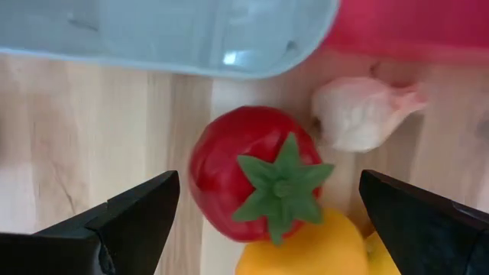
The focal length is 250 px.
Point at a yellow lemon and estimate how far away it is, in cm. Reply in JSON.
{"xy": [306, 248], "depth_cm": 12.5}
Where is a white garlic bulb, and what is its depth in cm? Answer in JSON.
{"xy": [359, 114], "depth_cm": 11.4}
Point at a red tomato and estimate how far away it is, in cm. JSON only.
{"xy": [252, 172], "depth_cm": 10.1}
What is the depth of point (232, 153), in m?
0.104
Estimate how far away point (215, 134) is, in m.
0.110
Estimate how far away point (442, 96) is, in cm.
14.2
